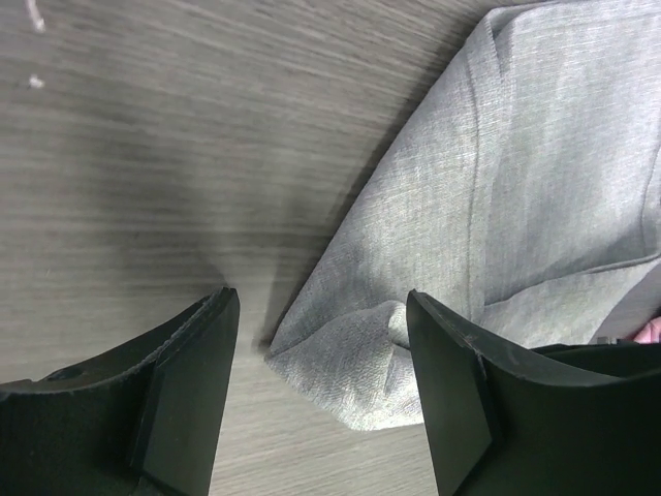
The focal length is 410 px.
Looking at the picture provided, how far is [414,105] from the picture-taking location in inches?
6.56

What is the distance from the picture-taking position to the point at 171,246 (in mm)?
137

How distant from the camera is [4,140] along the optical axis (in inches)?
4.20

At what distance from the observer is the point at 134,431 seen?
0.069m

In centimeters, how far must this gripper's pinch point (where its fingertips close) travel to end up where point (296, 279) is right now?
2.1

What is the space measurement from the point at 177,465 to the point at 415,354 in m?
0.079

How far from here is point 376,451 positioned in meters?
0.229

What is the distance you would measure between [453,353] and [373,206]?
3.20 inches

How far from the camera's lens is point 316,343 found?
0.530 ft

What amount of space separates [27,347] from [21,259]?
0.029 meters

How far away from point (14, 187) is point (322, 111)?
0.098 metres

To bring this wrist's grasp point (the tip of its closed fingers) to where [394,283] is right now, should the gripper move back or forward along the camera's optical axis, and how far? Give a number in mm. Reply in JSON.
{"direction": "forward", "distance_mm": 33}

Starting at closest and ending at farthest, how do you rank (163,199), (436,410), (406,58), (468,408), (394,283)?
(468,408), (436,410), (163,199), (406,58), (394,283)

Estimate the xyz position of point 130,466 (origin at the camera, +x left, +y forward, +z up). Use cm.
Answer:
(3.5, 6.9, -3.7)

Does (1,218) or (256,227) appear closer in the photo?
(1,218)

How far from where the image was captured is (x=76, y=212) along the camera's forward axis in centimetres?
12.0

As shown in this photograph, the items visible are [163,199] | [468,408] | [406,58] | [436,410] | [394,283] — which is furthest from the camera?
[394,283]

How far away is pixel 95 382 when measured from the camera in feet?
0.217

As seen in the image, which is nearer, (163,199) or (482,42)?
(163,199)

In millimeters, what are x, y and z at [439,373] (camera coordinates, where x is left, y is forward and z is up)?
(-29, 108, -33)

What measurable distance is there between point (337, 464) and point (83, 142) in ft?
0.632

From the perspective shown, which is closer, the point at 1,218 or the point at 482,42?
the point at 1,218

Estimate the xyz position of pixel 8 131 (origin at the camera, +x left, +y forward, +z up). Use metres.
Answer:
(0.086, 0.107, 0.032)

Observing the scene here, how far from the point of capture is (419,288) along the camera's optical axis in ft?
0.629

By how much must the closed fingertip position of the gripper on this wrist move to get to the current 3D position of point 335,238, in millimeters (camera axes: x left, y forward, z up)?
(-5, 17, 23)

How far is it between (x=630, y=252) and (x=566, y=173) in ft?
0.389

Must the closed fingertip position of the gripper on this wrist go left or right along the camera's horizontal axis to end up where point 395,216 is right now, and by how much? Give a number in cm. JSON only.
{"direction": "right", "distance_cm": 3.0}
